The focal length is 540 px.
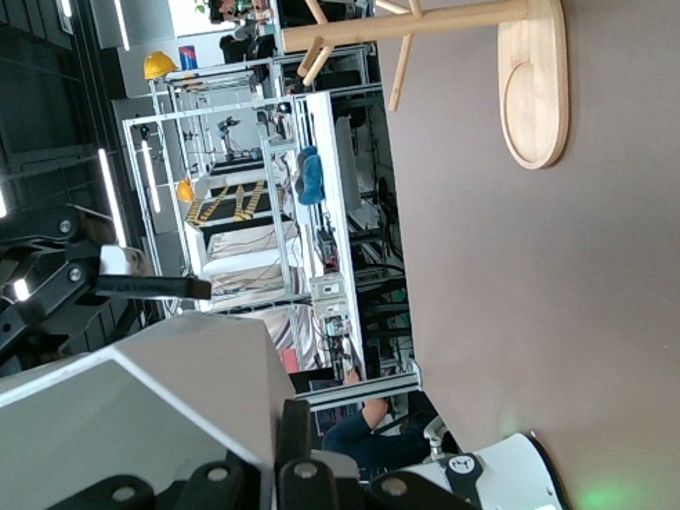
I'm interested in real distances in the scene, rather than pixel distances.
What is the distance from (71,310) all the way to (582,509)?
0.749 metres

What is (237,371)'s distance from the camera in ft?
0.539

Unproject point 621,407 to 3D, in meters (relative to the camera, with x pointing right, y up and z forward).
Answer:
(0.311, -0.168, 0.614)

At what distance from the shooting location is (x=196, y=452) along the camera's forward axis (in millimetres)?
172

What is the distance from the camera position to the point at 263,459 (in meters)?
0.130

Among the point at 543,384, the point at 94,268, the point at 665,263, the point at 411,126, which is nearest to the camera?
the point at 94,268

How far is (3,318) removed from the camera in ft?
0.722

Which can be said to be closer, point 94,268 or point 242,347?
point 242,347

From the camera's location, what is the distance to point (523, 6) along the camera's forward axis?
62.6 centimetres

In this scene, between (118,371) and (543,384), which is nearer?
(118,371)

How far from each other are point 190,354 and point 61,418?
0.136 ft

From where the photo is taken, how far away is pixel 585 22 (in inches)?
21.58

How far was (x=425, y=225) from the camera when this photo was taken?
122.3 cm

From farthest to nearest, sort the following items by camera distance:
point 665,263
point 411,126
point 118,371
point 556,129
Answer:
point 411,126 > point 556,129 > point 665,263 > point 118,371

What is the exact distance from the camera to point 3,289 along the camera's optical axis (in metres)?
0.238

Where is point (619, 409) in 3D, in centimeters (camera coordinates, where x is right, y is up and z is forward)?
(31.2, -17.2, 61.8)

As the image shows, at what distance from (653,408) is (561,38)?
399 millimetres

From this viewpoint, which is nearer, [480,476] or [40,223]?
[40,223]

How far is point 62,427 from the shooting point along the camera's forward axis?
15.7 centimetres

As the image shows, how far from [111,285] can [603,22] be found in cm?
51.9

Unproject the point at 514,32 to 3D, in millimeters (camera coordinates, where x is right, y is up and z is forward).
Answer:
(216, 277, 663)

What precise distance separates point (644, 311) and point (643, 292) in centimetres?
2.0

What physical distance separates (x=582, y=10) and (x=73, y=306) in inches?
21.85
